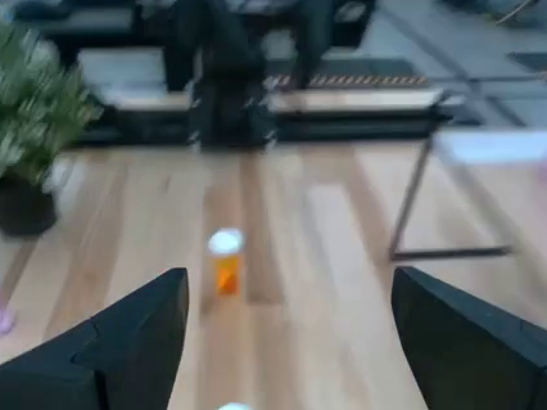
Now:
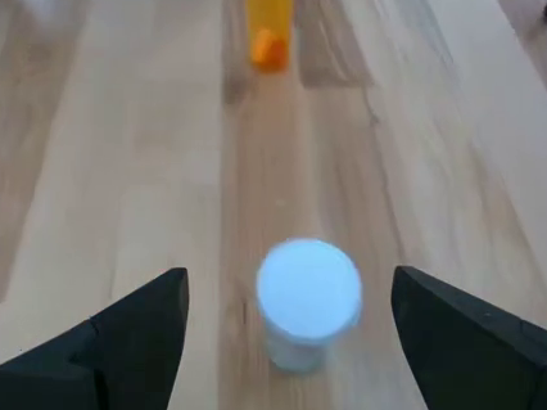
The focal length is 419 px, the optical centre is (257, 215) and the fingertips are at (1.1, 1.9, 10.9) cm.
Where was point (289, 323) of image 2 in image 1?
out of view
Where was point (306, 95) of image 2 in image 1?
[248, 309]
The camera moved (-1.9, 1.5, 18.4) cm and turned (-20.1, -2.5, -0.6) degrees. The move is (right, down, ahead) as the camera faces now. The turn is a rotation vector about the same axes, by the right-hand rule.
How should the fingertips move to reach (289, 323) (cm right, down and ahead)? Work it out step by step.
Match in image 1: out of view, so can't triangulate
Depth ~ 10.0 cm
Right of the camera = (x - centre x) * depth / focal length = (289 - 257) * 10.0 / 419 = 0.8 cm
Down from the camera = (y - centre y) * depth / focal length = (323 - 215) * 10.0 / 419 = 2.6 cm
From the fingertips = (right, down, depth) - fingertips = (0.8, 2.6, 10.0) - (1.1, 1.9, 10.9) = (-0.3, 0.7, -0.9) cm
Between the fingers? yes
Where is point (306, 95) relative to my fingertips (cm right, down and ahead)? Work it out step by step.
Match in image 1: (248, 309)
Lens distortion: small
With the camera's turn undone = (248, 309) rotated by (20.1, 2.5, 0.6) degrees = (266, 160)
Shift in y = 160 - 95 = 65 px
Pixels from centre = 160 - 215 = -55 px
Depth = (focal length * move down - pixels from centre * move ahead) / shift = (419 * 1.5 - (-55) * 18.4) / 65 = (628.5 - (-1012)) / 65 = 1640.5 / 65 = 25.2 cm
Right of the camera = (x - centre x) * depth / focal length = (306 - 257) * 25.2 / 419 = 2.9 cm
Down from the camera = (y - centre y) * depth / focal length = (95 - 215) * 25.2 / 419 = -7.2 cm
From the fingertips = (right, down, depth) - fingertips = (2.9, -7.2, 25.2) - (1.1, 1.9, 10.9) = (1.8, -9.1, 14.3) cm
Between the fingers? no
